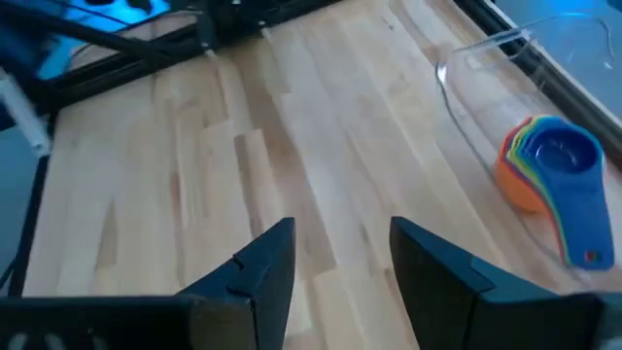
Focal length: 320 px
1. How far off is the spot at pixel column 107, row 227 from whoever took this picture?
~44 cm.
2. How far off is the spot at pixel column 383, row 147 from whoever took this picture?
~41 cm.
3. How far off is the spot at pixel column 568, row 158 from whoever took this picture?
~28 cm.
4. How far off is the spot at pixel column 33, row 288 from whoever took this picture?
~41 cm.
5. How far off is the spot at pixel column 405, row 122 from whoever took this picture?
~42 cm.
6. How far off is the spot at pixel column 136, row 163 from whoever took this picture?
~48 cm.
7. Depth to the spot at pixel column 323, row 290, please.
~34 cm.
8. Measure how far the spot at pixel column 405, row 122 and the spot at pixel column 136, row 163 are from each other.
~40 cm.
